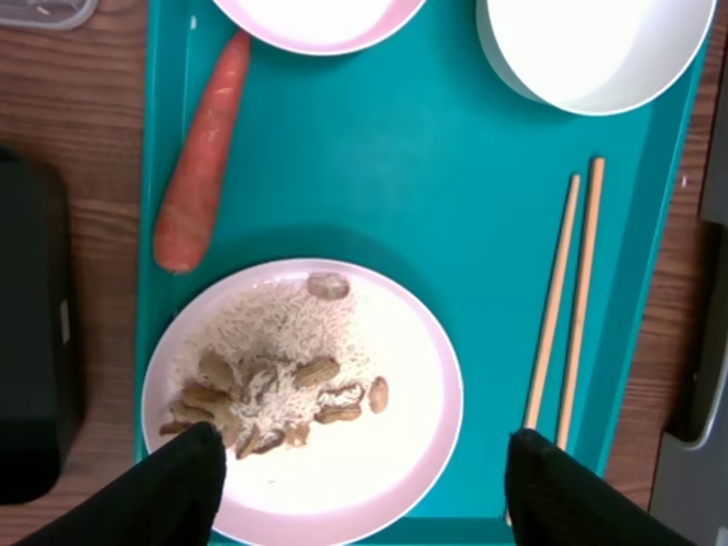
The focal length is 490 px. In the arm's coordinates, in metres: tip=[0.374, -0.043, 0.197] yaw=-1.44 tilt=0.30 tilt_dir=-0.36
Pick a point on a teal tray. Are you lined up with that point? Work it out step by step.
Teal tray: at (396, 182)
Where the gripper would land: (317, 270)
Error right in the picture: about 0.047 m
Error up in the picture: about 0.049 m
Picture right, in the arm's axes = (cos(yaw), sin(yaw)) = (cos(-1.44), sin(-1.44)) = (0.130, -0.991)
Picture up, in the arm's axes = (-sin(yaw), cos(yaw)) = (0.991, 0.130)
Move = error right * picture right + error up * picture up = 0.047 * (0.130, -0.991) + 0.049 * (0.991, 0.130) = (0.055, -0.040) m
Goal = tip + move = (0.374, -0.043) + (0.055, -0.040) = (0.429, -0.083) m
Length of the move = sqrt(0.055^2 + (-0.040)^2) = 0.068 m
Lined up (within 0.02 m)? 0.068 >= 0.02, so no
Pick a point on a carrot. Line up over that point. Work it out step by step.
Carrot: at (205, 155)
Where the gripper would land: (317, 270)
Error right in the picture: about -0.056 m
Error up in the picture: about 0.062 m
Picture right, in the arm's axes = (cos(yaw), sin(yaw)) = (cos(-1.44), sin(-1.44)) = (0.130, -0.991)
Picture up, in the arm's axes = (-sin(yaw), cos(yaw)) = (0.991, 0.130)
Move = error right * picture right + error up * picture up = -0.056 * (0.130, -0.991) + 0.062 * (0.991, 0.130) = (0.054, 0.064) m
Goal = tip + move = (0.374, -0.043) + (0.054, 0.064) = (0.428, 0.021) m
Length of the move = sqrt(0.054^2 + 0.064^2) = 0.084 m
Lined up before moving (within 0.02 m)? 0.084 >= 0.02, so no
